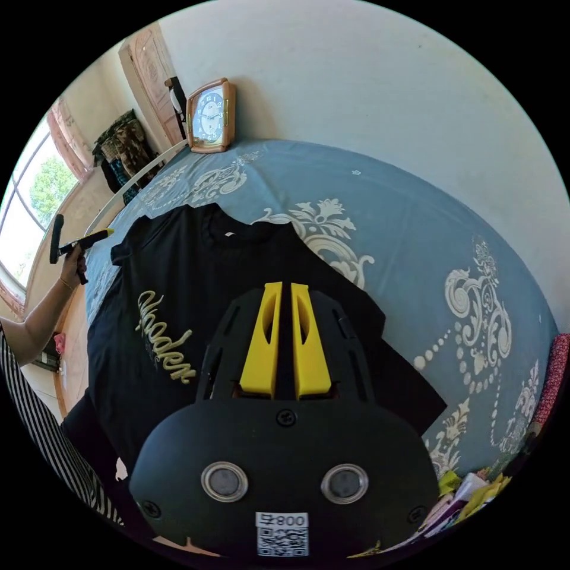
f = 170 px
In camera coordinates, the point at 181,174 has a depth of 574 millimetres.
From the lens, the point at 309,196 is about 352 millimetres away.
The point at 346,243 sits 288 millimetres from the camera.
